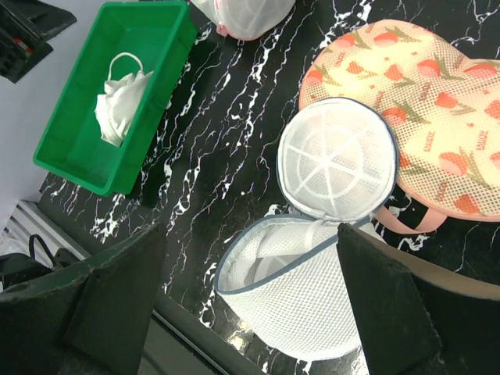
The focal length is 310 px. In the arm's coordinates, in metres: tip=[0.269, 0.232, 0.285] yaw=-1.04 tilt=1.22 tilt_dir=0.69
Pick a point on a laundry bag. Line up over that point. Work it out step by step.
Laundry bag: pixel (278, 276)
Spot straight below the gripper: (324, 260)
Gap right in the image ≈ -0.042 m
Gap up in the image ≈ -0.015 m
Image right, in the arm's axes = (cos(yaw), sin(yaw)) = (cos(-1.04), sin(-1.04)) = (0.506, -0.862)
Image up, in the arm's axes = (-sin(yaw), cos(yaw)) = (0.862, 0.506)
Move = gap right × image right + gap up × image up = -0.042 × (0.506, -0.862) + (-0.015) × (0.862, 0.506) = (-0.034, 0.029) m
Target = tip + move = (0.269, 0.232) + (-0.034, 0.029) = (0.235, 0.261) m
Length of the move = √((-0.034)² + 0.029²) = 0.045 m
Already lined up (within 0.02 m)? 0.045 ≥ 0.02, so no
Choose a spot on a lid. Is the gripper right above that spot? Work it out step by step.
Lid: pixel (337, 155)
Spot straight below the gripper: (324, 260)
Gap right in the image ≈ 0.017 m
Gap up in the image ≈ 0.127 m
Image right, in the arm's axes = (cos(yaw), sin(yaw)) = (cos(-1.04), sin(-1.04)) = (0.506, -0.862)
Image up, in the arm's axes = (-sin(yaw), cos(yaw)) = (0.862, 0.506)
Move = gap right × image right + gap up × image up = 0.017 × (0.506, -0.862) + 0.127 × (0.862, 0.506) = (0.118, 0.050) m
Target = tip + move = (0.269, 0.232) + (0.118, 0.050) = (0.387, 0.282) m
Length of the move = √(0.118² + 0.050²) = 0.128 m
Lined up (within 0.02 m)? 0.128 ≥ 0.02, so no
